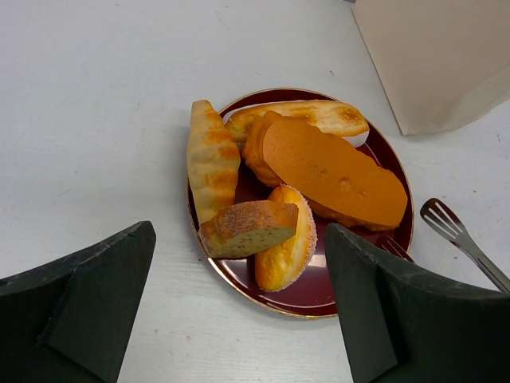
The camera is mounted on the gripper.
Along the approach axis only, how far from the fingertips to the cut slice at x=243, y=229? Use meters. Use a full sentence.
The gripper's remaining advance to be level with the cut slice at x=243, y=229 is 0.071 meters.
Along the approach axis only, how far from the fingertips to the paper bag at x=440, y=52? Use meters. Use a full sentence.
The gripper's remaining advance to be level with the paper bag at x=440, y=52 is 0.321 meters.
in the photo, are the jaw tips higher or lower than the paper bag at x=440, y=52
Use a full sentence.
In the photo, the jaw tips appear lower than the paper bag at x=440, y=52.
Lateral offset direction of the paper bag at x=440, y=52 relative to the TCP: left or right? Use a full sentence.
From the hand's current position, the paper bag at x=440, y=52 is to the right.
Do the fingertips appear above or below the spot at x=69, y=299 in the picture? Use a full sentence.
The fingertips appear above the spot at x=69, y=299 in the picture.
